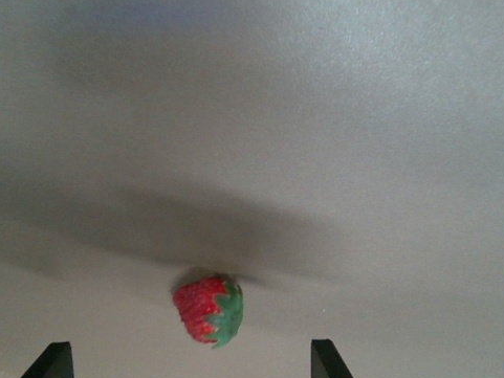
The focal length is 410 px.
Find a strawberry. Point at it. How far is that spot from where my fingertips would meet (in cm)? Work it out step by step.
Where the fingertips would meet: at (192, 348), depth: about 16.4 cm
Strawberry: at (209, 304), depth: about 18.6 cm
Ahead = object depth - fingertip depth = 18.6 - 16.4 = 2.2 cm
Right of the fingertips: about 0.6 cm
Down from the fingertips: about -1.2 cm
Distance = sqrt(ahead^2 + right^2 + down^2) = sqrt(2.2^2 + 0.6^2 + (-1.2)^2) = 2.6 cm
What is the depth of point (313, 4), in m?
0.154
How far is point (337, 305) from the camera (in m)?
0.210
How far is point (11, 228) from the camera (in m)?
0.200
